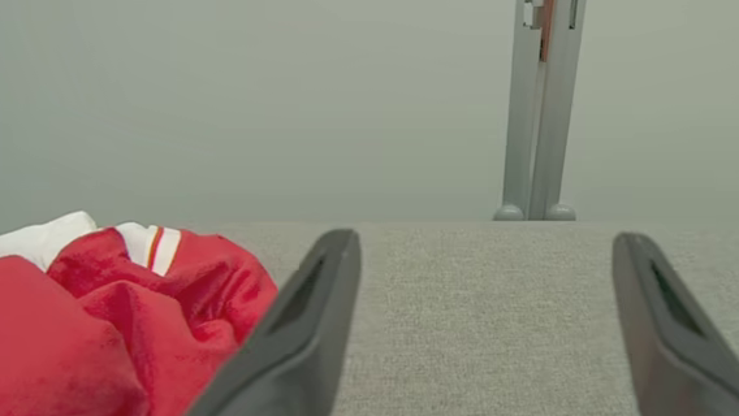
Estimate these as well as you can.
(1) Depth estimate for the spot at pixel [148, 381], please.
[A] 39 inches
[B] 15 inches
[C] 9 inches
[D] 24 inches
Solution: C
(2) Work out which of the spot at pixel [683, 113] and the spot at pixel [642, 330] is closer to the camera.
[A] the spot at pixel [683, 113]
[B] the spot at pixel [642, 330]
Solution: B
(3) Which one is more distant from the lens: the spot at pixel [151, 365] or the spot at pixel [446, 144]?
[A] the spot at pixel [151, 365]
[B] the spot at pixel [446, 144]
Solution: B
